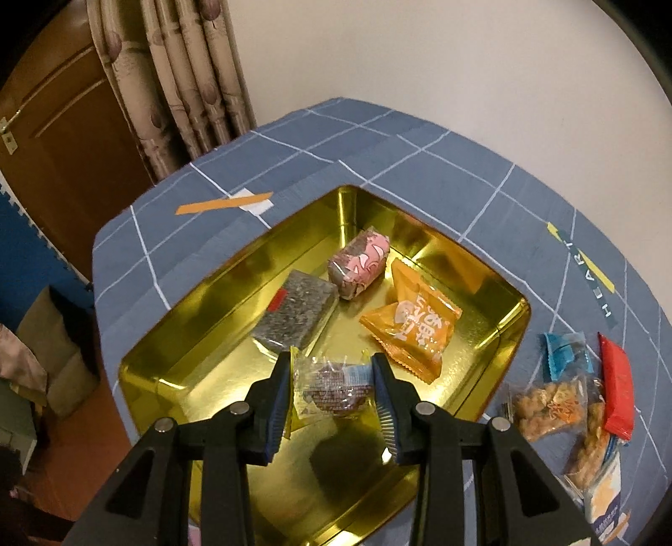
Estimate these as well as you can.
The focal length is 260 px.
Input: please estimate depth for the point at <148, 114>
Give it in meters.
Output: I'd say 0.532m.
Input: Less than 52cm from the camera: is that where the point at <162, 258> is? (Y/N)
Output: Y
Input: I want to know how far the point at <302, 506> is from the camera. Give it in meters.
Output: Somewhere near 0.123m.
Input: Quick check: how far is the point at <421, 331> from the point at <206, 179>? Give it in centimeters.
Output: Around 34.5cm.
